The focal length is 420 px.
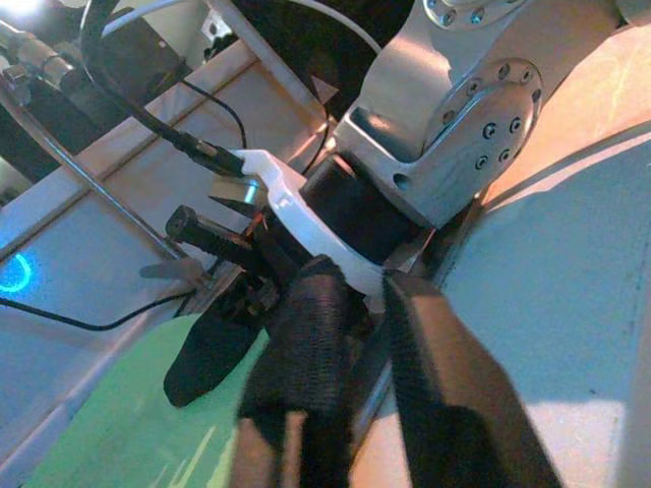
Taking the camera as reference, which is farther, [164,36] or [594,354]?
[164,36]

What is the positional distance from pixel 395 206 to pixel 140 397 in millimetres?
188

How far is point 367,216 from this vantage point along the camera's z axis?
0.17m

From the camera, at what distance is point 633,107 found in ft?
0.60

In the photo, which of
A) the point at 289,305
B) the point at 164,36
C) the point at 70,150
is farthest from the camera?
the point at 164,36

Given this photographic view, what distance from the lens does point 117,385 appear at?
26.7cm

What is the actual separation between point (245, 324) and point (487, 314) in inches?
4.15

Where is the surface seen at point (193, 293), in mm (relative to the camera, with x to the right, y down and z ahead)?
(-181, 62, 551)

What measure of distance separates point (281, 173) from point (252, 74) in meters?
0.57

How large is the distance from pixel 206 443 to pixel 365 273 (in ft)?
0.33

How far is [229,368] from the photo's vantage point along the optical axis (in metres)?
0.20

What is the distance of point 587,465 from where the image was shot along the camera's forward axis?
9.2cm

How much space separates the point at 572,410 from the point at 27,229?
1.849ft

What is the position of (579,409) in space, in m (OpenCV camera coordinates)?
(0.062, 0.040, 0.102)

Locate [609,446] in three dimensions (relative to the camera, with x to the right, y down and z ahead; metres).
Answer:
(0.063, 0.045, 0.093)

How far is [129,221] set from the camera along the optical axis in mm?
513

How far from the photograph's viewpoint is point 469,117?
0.494ft

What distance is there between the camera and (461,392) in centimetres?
6.2

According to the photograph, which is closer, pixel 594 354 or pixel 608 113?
pixel 594 354

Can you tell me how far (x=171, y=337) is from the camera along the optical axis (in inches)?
10.12

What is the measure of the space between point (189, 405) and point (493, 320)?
151 millimetres

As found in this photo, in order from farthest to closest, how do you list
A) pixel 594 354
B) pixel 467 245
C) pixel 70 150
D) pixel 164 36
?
pixel 164 36, pixel 70 150, pixel 467 245, pixel 594 354

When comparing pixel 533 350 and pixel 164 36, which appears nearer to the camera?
pixel 533 350
